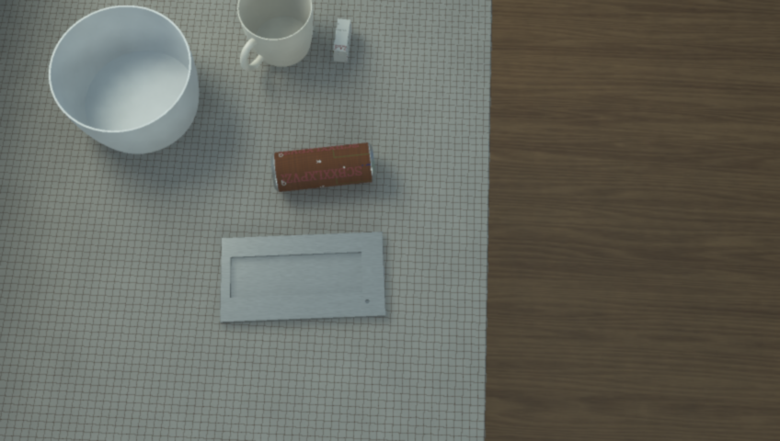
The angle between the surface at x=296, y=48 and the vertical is 5°.
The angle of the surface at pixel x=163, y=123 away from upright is 2°.
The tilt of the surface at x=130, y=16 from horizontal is 88°.
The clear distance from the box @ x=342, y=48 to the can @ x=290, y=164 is 0.138 m.
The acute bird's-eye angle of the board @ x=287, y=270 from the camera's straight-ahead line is 86°.
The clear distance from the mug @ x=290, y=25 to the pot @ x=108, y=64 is 0.059 m.
